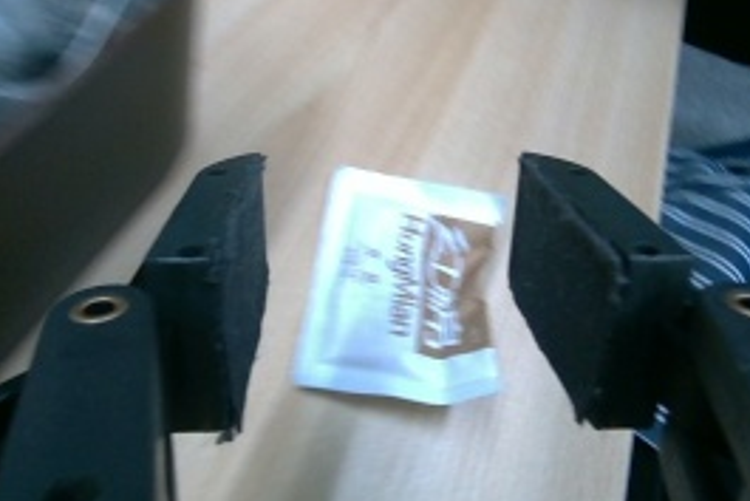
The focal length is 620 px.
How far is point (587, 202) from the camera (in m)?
0.090
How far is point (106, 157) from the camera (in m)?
0.131
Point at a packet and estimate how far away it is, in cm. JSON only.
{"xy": [403, 287], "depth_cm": 17.2}
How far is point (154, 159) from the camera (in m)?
0.158
